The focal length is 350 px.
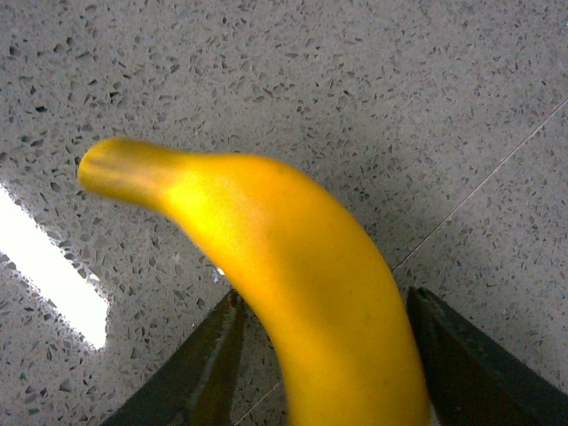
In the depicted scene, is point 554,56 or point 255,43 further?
point 554,56

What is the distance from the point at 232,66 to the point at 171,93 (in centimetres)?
2.2

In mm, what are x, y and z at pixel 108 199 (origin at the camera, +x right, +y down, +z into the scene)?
(-52, -5, 105)

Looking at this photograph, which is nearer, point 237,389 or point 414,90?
point 237,389

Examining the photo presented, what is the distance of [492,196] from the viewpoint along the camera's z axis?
13.8 cm

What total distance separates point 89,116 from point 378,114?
0.10m

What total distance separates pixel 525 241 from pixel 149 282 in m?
0.14

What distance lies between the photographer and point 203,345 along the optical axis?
2.99 inches

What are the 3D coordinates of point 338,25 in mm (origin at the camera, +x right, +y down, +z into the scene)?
(20, -70, 128)

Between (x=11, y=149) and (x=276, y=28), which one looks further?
(x=276, y=28)

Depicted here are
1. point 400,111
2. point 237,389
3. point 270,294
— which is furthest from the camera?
point 400,111

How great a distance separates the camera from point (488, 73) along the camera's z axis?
0.14m

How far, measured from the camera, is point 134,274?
106 mm

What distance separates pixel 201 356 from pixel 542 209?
5.72 inches

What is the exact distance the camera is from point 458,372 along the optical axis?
0.252 ft

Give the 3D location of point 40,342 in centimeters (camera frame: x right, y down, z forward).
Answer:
(-6.9, 3.5, 9.9)

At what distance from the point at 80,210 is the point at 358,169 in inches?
3.55

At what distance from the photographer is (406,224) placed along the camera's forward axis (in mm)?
128

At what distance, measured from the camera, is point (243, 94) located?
117 millimetres

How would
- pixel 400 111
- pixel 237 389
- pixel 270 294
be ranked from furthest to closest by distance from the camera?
1. pixel 400 111
2. pixel 237 389
3. pixel 270 294

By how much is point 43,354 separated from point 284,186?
0.08 meters

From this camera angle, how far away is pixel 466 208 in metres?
0.14

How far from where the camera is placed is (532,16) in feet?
0.49
